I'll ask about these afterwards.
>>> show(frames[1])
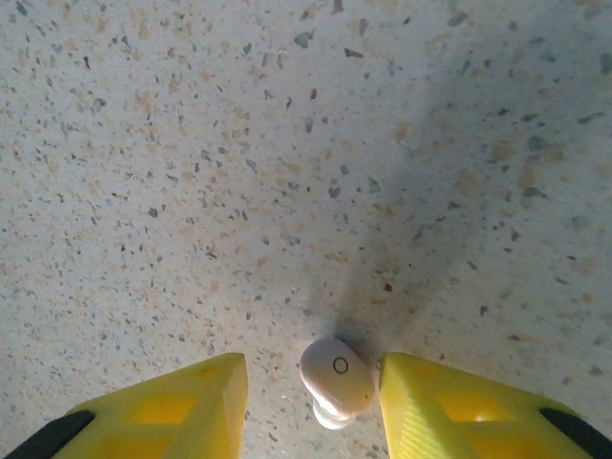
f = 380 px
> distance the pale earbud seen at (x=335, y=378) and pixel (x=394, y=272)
3.1 cm
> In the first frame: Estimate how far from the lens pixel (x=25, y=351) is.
19.1 cm
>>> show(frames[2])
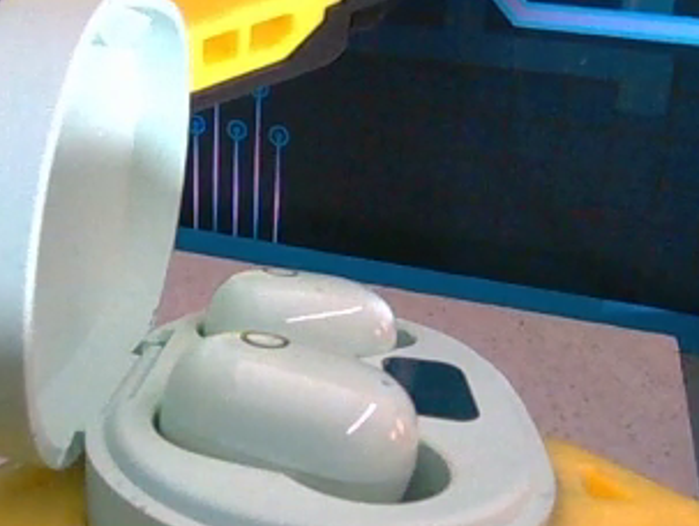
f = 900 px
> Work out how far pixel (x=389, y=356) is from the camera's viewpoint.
9.2 cm
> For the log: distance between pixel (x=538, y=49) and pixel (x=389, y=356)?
58.8 cm
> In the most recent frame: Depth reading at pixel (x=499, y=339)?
63.5 cm
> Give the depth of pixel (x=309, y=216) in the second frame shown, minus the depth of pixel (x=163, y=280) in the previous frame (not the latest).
61.9 cm
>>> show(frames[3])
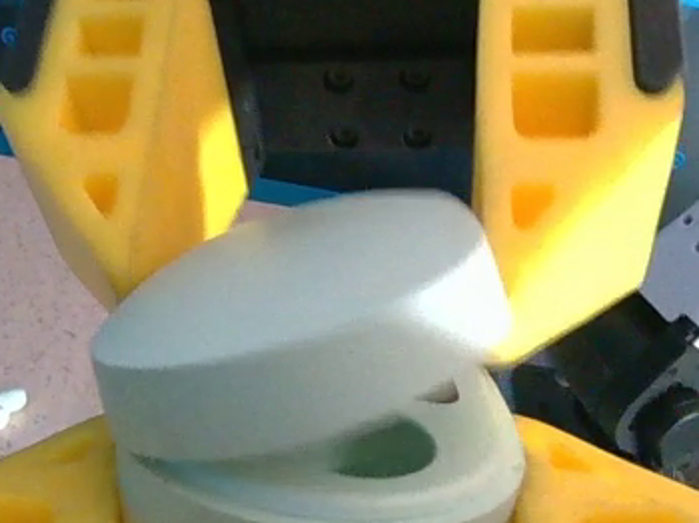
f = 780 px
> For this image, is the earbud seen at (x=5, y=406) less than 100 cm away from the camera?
yes
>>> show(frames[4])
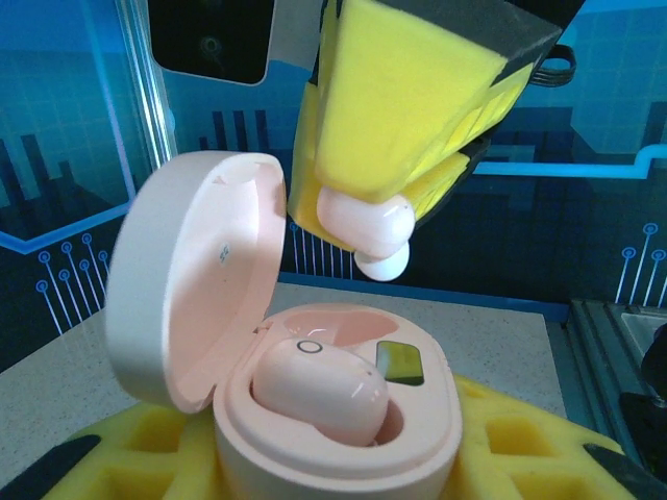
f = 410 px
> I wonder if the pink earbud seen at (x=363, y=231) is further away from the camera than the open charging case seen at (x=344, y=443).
yes
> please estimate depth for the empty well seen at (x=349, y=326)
8.9 cm
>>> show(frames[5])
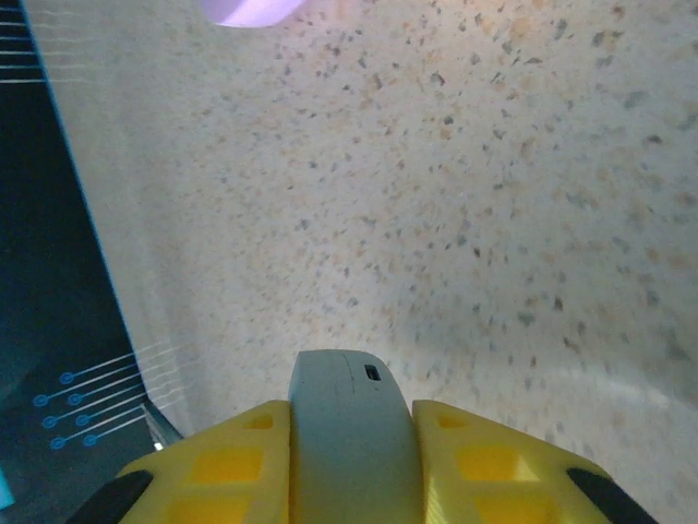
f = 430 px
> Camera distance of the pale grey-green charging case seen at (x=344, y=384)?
9.1 cm
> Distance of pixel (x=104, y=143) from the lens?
40.5 cm
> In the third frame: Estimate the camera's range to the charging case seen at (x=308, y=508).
6.4 cm
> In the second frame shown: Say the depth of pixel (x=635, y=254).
69.1 cm
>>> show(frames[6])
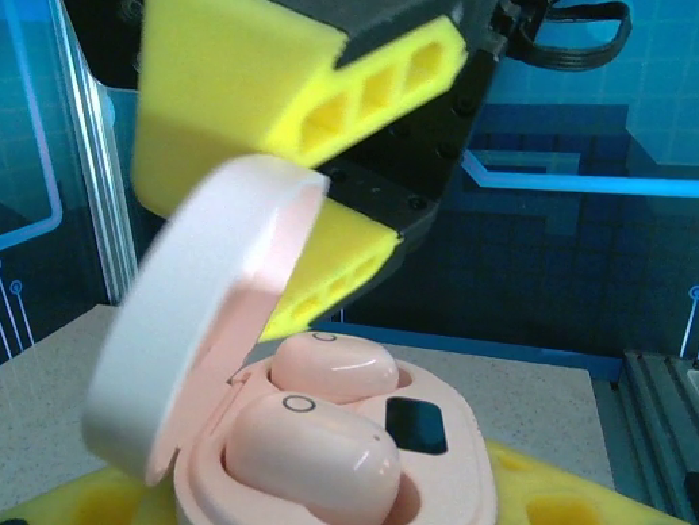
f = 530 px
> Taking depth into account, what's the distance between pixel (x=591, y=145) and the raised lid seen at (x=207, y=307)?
61.6 cm
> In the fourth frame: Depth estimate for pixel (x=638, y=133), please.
52.6 cm
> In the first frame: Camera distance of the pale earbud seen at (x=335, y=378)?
9.5 cm
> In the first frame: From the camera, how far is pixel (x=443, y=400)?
6.9 cm
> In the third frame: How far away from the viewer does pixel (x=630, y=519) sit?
7.1 cm
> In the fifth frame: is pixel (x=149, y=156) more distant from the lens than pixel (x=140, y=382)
no
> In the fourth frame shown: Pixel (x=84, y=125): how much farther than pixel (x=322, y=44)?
52.5 cm
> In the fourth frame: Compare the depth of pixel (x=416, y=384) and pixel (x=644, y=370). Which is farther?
pixel (x=644, y=370)
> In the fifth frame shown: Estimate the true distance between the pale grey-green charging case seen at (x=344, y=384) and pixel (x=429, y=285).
5.2 cm
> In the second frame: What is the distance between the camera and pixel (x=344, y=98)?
69.3 cm
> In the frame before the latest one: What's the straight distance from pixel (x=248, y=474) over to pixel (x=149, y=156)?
29.6 cm
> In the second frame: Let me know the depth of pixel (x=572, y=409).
57.1 cm
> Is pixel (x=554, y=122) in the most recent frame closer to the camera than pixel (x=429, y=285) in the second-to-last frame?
no
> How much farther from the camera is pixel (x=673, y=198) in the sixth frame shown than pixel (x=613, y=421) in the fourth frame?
16.3 cm
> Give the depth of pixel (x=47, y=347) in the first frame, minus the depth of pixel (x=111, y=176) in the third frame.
7.9 cm
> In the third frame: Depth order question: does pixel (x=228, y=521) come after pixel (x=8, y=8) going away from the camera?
no
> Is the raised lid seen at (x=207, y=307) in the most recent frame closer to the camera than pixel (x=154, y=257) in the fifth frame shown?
yes
